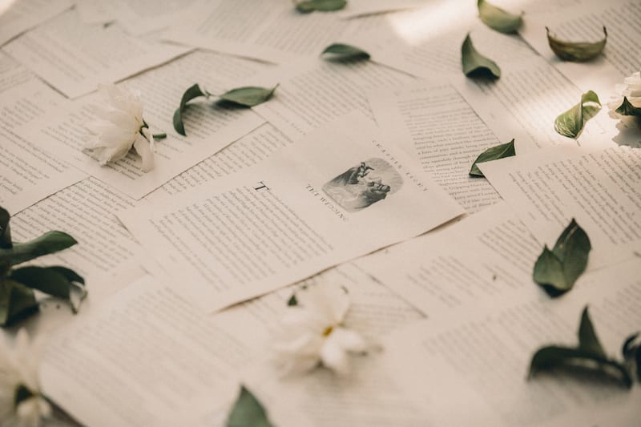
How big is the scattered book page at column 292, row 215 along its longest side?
It comes to about 18.7cm.

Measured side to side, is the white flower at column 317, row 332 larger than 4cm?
Yes

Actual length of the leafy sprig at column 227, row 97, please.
I make the leafy sprig at column 227, row 97 about 7.9cm.

